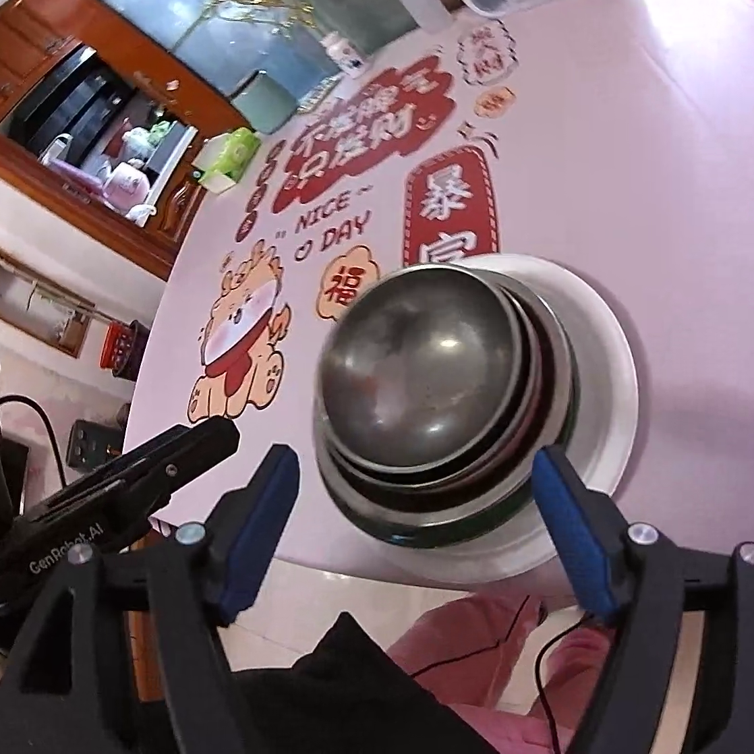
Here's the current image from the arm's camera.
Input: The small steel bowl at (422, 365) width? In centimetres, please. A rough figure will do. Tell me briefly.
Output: Maybe 11 cm.
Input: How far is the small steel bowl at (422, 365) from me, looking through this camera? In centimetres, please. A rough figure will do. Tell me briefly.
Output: About 20 cm from the camera.
